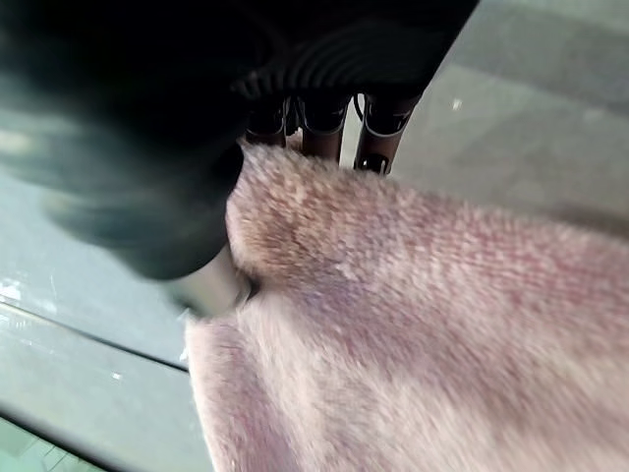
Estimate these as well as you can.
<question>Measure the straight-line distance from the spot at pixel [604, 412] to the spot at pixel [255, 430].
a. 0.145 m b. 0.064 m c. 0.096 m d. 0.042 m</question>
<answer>a</answer>
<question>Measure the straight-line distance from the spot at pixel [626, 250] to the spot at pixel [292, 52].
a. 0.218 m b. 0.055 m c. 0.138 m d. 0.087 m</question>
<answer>c</answer>
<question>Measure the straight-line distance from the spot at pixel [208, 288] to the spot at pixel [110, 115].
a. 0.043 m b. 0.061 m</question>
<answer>b</answer>
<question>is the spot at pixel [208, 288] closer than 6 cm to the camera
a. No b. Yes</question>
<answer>a</answer>
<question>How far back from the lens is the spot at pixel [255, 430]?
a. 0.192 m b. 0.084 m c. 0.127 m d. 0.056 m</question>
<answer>c</answer>
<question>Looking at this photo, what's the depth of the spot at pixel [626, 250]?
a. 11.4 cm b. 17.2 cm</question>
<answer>a</answer>
